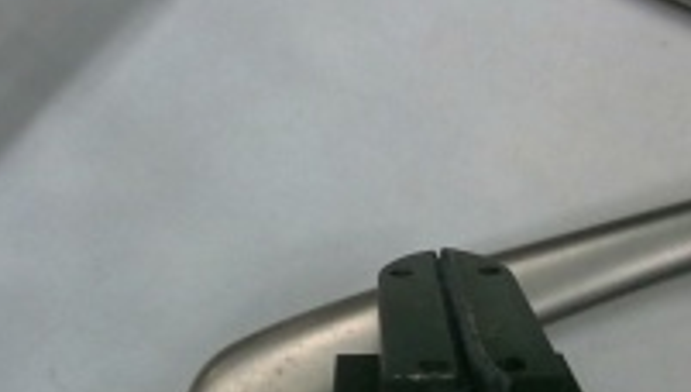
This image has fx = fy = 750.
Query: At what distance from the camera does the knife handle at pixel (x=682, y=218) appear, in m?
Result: 0.122 m
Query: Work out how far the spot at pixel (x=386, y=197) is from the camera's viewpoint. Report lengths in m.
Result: 0.123 m
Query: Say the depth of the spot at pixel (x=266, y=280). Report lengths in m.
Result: 0.118 m
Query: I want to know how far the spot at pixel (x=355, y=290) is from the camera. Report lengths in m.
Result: 0.118 m
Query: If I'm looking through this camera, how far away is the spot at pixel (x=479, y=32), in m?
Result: 0.132 m
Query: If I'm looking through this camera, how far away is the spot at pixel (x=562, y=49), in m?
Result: 0.131 m
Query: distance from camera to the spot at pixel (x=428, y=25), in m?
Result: 0.132 m
